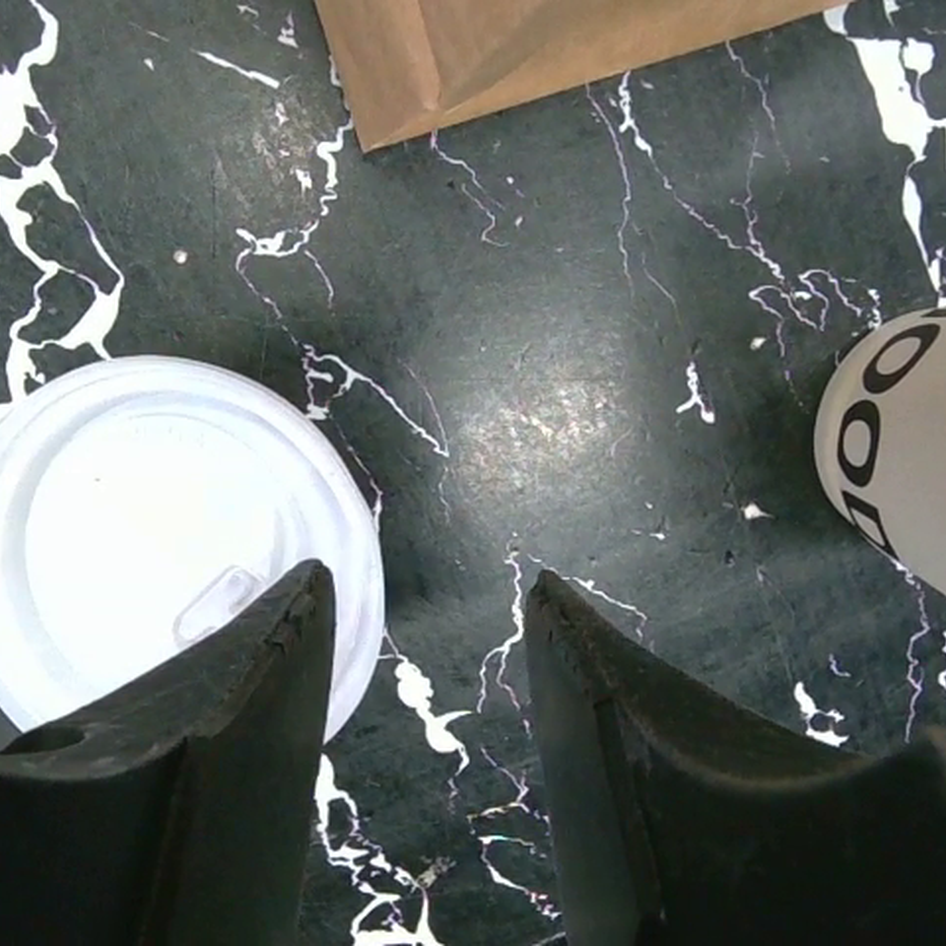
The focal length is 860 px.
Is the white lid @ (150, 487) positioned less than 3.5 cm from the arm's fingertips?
No.
